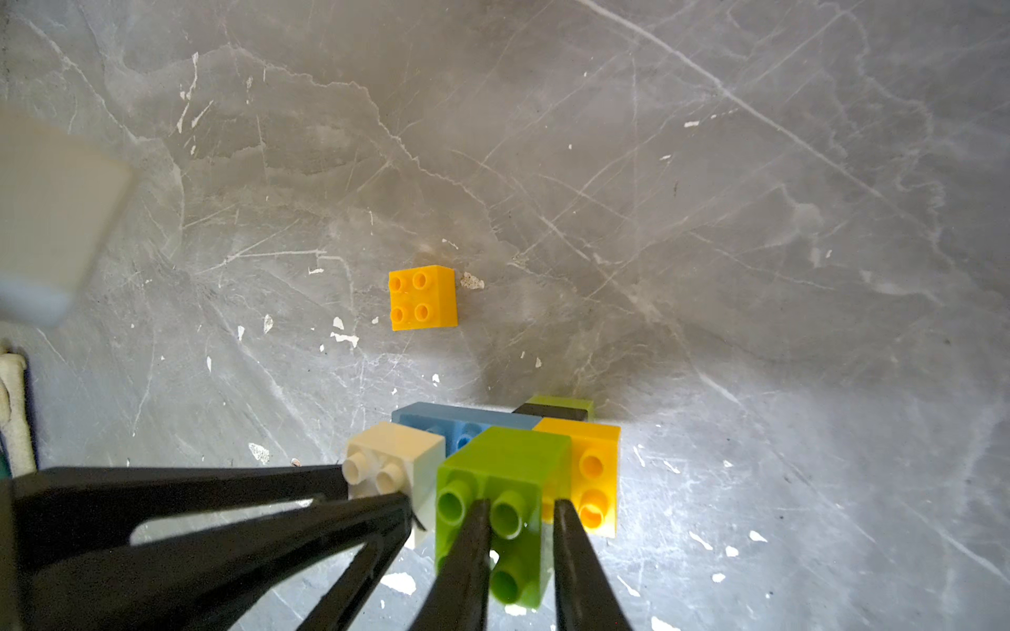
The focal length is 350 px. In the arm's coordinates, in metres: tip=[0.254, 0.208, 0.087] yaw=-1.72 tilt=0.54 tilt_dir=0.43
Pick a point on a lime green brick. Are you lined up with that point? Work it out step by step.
Lime green brick: at (513, 465)
Spot straight below the gripper: (520, 517)
Error right in the picture: about -0.001 m
Error up in the picture: about 0.014 m
Picture right, in the arm's axes = (cos(yaw), sin(yaw)) = (cos(-1.72), sin(-1.72)) = (-0.149, -0.989)
Picture up, in the arm's axes = (-sin(yaw), cos(yaw)) = (0.989, -0.149)
Move = error right * picture right + error up * picture up = -0.001 * (-0.149, -0.989) + 0.014 * (0.989, -0.149) = (0.014, -0.001) m
New position = tip + move = (0.254, 0.208) + (0.014, -0.001) = (0.268, 0.207) m
Length of the move = sqrt(0.014^2 + (-0.001)^2) = 0.014 m
Lined up (within 0.02 m)? 0.014 < 0.02, so yes
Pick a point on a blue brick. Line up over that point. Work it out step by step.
Blue brick: at (457, 424)
Spot straight below the gripper: (520, 517)
Error right in the picture: about -0.034 m
Error up in the picture: about 0.011 m
Picture right, in the arm's axes = (cos(yaw), sin(yaw)) = (cos(-1.72), sin(-1.72)) = (-0.149, -0.989)
Picture up, in the arm's axes = (-sin(yaw), cos(yaw)) = (0.989, -0.149)
Move = error right * picture right + error up * picture up = -0.034 * (-0.149, -0.989) + 0.011 * (0.989, -0.149) = (0.016, 0.032) m
New position = tip + move = (0.254, 0.208) + (0.016, 0.032) = (0.270, 0.240) m
Length of the move = sqrt(0.016^2 + 0.032^2) = 0.036 m
Lined up already (within 0.02 m)? 0.036 >= 0.02, so no
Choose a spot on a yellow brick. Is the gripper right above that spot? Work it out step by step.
Yellow brick: at (422, 287)
Spot straight below the gripper: (520, 517)
Error right in the picture: about -0.073 m
Error up in the picture: about 0.062 m
Picture right, in the arm's axes = (cos(yaw), sin(yaw)) = (cos(-1.72), sin(-1.72)) = (-0.149, -0.989)
Picture up, in the arm's axes = (-sin(yaw), cos(yaw)) = (0.989, -0.149)
Move = error right * picture right + error up * picture up = -0.073 * (-0.149, -0.989) + 0.062 * (0.989, -0.149) = (0.072, 0.063) m
New position = tip + move = (0.254, 0.208) + (0.072, 0.063) = (0.326, 0.271) m
Length of the move = sqrt(0.072^2 + 0.063^2) = 0.096 m
Lined up (within 0.02 m)? 0.096 >= 0.02, so no
